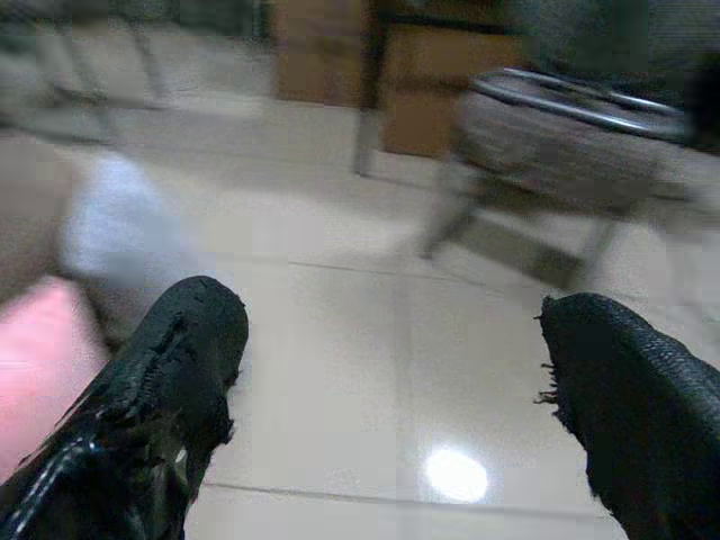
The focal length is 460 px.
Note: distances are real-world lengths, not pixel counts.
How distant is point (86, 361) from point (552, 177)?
0.81 metres

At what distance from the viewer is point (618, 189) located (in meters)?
0.83

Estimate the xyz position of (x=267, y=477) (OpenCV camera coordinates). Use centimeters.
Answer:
(-14.2, 32.4, 70.5)

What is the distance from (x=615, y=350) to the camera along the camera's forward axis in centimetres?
7.6

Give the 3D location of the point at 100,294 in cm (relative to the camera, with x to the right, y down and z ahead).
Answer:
(-31.9, 3.4, 56.3)

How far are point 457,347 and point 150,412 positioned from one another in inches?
36.12

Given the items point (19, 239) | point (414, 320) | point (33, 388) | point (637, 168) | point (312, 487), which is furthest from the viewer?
point (414, 320)

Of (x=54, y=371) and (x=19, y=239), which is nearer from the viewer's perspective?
(x=54, y=371)

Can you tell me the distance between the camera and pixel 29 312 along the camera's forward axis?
483 millimetres

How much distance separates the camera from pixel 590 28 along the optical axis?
853 mm

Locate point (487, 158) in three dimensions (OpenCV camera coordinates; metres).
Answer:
(0.253, -0.215, 0.907)

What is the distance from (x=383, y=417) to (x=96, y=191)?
57.4 cm

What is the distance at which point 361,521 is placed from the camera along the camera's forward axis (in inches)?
26.39

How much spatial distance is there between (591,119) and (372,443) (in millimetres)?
711

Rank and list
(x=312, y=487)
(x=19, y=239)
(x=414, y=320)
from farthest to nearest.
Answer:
1. (x=414, y=320)
2. (x=312, y=487)
3. (x=19, y=239)

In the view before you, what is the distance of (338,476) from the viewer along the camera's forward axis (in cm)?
71.8

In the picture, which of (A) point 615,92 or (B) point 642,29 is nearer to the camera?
(B) point 642,29

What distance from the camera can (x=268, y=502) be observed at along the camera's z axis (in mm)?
678

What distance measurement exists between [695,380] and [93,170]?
766mm

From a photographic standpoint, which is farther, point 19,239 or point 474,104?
point 474,104

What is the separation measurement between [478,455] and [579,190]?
0.51 metres

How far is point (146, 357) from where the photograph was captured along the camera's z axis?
0.07m

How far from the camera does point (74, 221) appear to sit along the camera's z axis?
0.60 m
